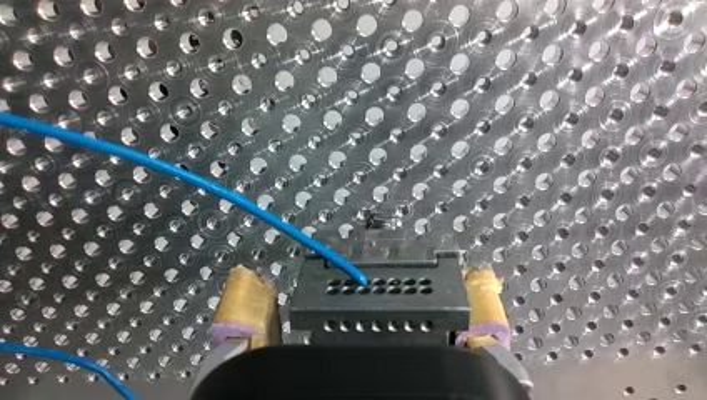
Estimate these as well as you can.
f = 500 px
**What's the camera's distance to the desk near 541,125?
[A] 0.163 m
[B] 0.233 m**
B

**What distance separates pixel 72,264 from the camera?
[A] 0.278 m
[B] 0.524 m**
A

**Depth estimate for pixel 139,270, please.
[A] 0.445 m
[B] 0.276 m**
B

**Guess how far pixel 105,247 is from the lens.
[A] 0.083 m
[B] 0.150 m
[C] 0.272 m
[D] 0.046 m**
C

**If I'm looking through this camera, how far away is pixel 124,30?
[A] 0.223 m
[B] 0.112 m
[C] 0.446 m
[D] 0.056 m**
A

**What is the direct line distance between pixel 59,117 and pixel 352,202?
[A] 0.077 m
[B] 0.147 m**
B

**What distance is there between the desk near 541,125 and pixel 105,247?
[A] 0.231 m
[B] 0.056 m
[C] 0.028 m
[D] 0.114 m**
A

